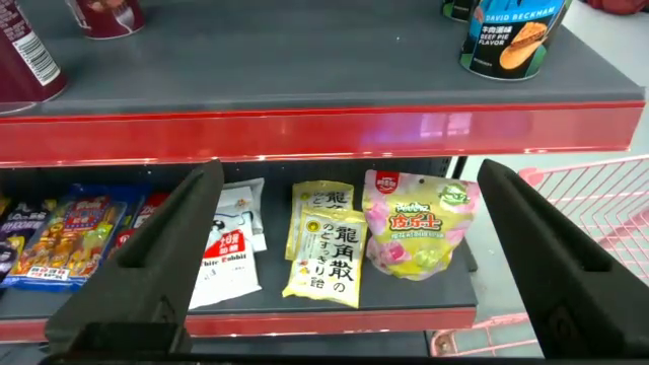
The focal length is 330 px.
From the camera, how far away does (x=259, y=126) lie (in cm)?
25.9

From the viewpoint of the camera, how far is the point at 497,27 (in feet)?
0.809

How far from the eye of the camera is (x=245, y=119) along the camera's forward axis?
257mm

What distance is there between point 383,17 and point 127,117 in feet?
0.959

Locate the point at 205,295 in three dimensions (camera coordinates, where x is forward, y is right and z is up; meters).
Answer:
(0.573, -0.199, -0.194)

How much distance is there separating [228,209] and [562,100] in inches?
21.59

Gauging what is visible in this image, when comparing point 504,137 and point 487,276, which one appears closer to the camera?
point 504,137

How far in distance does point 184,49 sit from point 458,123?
27.0 cm

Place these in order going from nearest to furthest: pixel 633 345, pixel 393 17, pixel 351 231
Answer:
1. pixel 633 345
2. pixel 393 17
3. pixel 351 231

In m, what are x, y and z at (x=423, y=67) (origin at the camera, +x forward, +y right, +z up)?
(0.289, 0.089, 0.101)

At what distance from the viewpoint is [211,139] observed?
10.36 inches

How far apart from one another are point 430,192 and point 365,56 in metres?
0.261

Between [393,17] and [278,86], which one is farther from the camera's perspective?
[393,17]

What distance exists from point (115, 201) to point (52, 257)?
5.67 inches

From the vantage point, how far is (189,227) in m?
0.096

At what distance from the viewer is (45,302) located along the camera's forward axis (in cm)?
58.3

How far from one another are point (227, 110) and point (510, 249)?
217mm

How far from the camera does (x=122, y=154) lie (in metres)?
0.268

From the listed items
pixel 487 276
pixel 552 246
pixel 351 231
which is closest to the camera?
pixel 552 246

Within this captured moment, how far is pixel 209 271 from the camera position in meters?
0.586

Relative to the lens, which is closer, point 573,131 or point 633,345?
point 633,345

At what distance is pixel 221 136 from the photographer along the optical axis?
26.2cm

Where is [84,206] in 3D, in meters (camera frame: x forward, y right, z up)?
(0.686, -0.487, -0.048)
